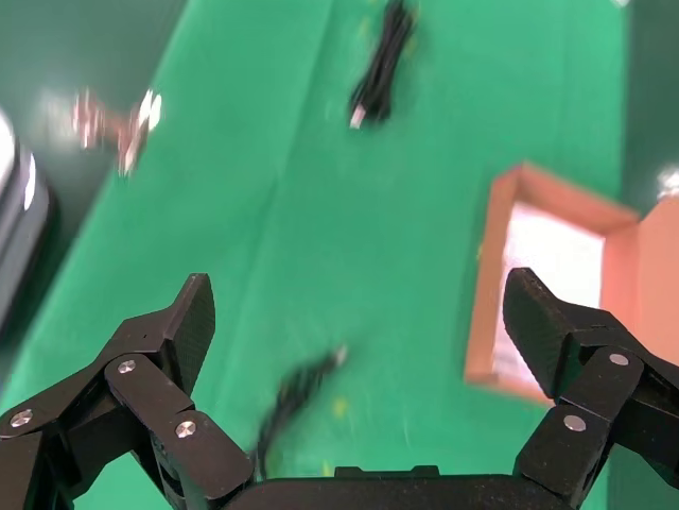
From the look of it, point [552, 327] is 4.8in from the camera.
Between point [650, 476] and point [517, 41], the one that lies farther from the camera is point [517, 41].
Comparing how far point [468, 163] and point [203, 247] are from the camera, the nearer is point [203, 247].
Given point [415, 216] and point [115, 233], the farther one from the lens is point [415, 216].
Point [203, 247] lies at a distance from point [650, 476] of about 22.3in.
Measured point to point, point [552, 327] and point [468, 163] are 18.5in apart.
